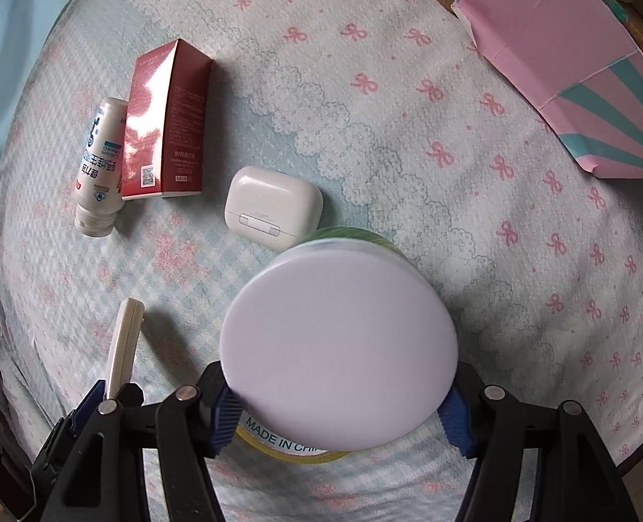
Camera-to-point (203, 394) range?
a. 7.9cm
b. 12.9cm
a. 7.9cm
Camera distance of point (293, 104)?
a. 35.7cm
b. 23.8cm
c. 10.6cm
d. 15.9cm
d. 15.9cm
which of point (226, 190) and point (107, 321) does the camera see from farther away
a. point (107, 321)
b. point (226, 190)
a. point (107, 321)
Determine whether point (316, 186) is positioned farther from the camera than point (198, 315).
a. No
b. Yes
a. No
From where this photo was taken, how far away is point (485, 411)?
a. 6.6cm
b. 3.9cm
a. 6.6cm
